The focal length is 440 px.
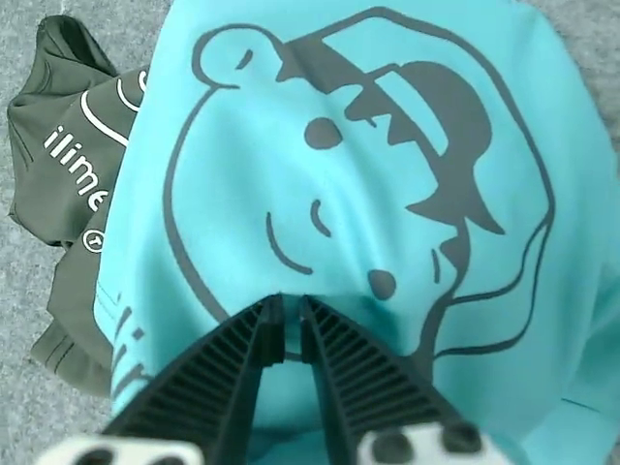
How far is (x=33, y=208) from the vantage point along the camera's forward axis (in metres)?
0.244

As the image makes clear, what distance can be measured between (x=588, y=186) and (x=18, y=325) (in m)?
0.306

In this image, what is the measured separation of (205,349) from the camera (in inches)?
4.03

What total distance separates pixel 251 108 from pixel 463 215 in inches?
2.78

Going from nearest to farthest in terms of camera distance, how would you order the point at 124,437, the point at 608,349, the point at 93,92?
the point at 124,437 → the point at 608,349 → the point at 93,92

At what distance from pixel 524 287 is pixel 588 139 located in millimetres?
56

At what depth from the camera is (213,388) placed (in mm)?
91

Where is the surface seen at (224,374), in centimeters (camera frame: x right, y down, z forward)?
(-1.8, 3.1, 9.6)

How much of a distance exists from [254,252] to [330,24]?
7.6 cm

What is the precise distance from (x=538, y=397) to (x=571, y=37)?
0.175 meters

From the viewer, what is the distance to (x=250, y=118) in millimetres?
132

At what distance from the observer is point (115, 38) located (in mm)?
275

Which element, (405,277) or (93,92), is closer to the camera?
(405,277)

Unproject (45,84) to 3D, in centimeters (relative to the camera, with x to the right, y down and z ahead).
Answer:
(-16.7, -9.5, 27.8)

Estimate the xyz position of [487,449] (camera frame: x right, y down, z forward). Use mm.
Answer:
(29, 35, 72)

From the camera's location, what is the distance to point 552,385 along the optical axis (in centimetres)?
14.1

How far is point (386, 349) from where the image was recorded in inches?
3.99

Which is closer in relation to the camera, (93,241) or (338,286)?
(338,286)

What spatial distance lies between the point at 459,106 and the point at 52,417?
272mm

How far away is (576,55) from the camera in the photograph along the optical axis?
213mm

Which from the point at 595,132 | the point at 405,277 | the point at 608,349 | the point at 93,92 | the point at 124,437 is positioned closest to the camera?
the point at 124,437

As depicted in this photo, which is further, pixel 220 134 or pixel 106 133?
pixel 106 133

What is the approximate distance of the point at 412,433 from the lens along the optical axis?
0.075m
